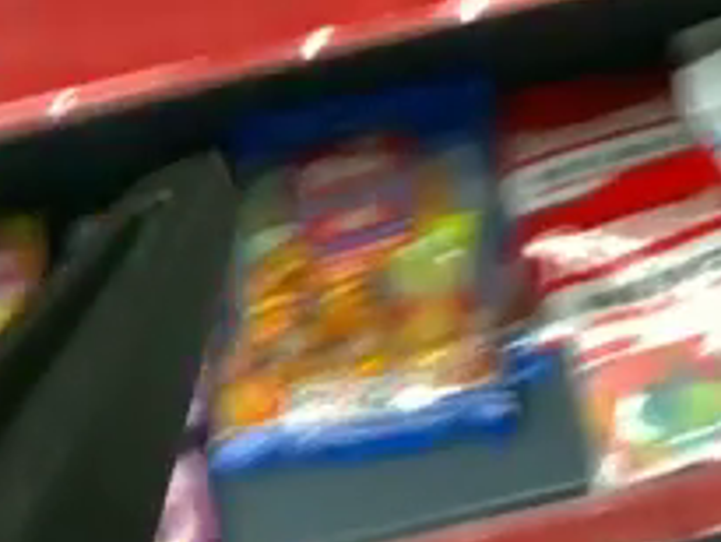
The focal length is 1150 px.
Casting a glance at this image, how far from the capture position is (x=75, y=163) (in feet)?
2.579

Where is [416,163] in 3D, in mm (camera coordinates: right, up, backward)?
(36, 63, -696)

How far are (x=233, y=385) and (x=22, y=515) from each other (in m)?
0.578

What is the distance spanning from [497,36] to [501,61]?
1.9cm

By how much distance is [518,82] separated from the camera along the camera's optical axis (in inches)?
29.17

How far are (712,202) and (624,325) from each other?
81mm

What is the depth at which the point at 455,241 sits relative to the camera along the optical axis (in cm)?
66.5

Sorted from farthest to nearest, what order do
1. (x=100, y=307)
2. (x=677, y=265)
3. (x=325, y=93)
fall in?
1. (x=325, y=93)
2. (x=677, y=265)
3. (x=100, y=307)

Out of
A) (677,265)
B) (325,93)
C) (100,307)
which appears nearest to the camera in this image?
(100,307)

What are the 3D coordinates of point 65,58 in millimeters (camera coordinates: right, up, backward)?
(-67, 50, -290)

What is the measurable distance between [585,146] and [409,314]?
0.147m

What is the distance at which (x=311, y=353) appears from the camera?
2.143ft

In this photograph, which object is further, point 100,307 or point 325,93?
point 325,93

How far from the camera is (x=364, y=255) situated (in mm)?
674

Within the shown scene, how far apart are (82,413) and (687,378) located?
0.531 metres

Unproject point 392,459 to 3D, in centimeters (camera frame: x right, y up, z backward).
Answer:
(2.0, -10.1, -63.3)

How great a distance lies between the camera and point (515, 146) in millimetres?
709

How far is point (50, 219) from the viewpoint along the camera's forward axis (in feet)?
2.608

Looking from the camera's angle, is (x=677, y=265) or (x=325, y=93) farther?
(x=325, y=93)

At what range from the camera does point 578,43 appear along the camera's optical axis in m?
0.718

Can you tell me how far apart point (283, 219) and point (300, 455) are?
142 mm

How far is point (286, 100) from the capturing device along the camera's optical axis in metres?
0.746
